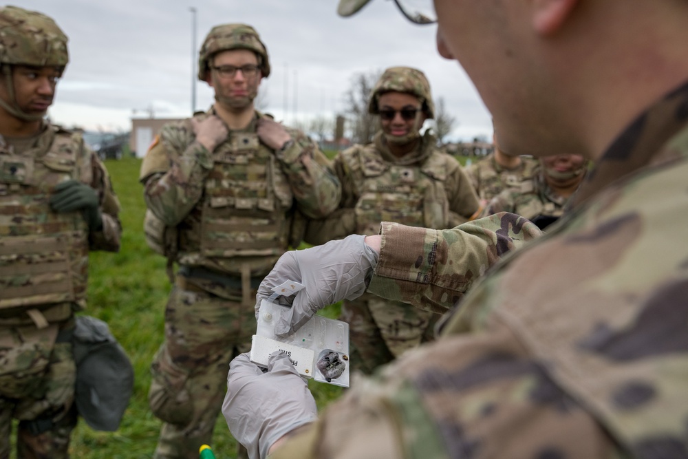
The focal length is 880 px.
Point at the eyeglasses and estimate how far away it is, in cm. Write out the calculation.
Position in the image: (234, 69)
Opposite edges: (210, 67), (257, 70)
Size in the image = √((257 − 210)² + (70 − 67)²) = 47 px
Real size ≈ 16.2 cm
Depth = focal length × real size / size in the image = 880 × 16.2 / 47 = 303.3 cm
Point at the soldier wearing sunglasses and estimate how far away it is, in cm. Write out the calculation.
Position in the image: (399, 199)
Opposite edges: (370, 372), (409, 69)
Size in the image = √((409 − 370)² + (372 − 69)²) = 305 px
Real size ≈ 116.5 cm
Depth = focal length × real size / size in the image = 880 × 116.5 / 305 = 336.1 cm
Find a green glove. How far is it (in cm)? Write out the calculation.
Position in the image: (78, 201)
Opposite edges: (55, 186), (102, 219)
Size in the image = √((102 − 55)² + (219 − 186)²) = 57 px
Real size ≈ 18.4 cm
Depth = focal length × real size / size in the image = 880 × 18.4 / 57 = 284.1 cm
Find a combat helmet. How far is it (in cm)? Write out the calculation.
Position in the image: (232, 43)
Opposite edges: (201, 48), (263, 43)
Size in the image = √((263 − 201)² + (48 − 43)²) = 62 px
Real size ≈ 21.7 cm
Depth = focal length × real size / size in the image = 880 × 21.7 / 62 = 308.0 cm
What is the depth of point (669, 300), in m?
1.333
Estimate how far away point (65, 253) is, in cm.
287.5
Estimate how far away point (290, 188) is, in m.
3.100
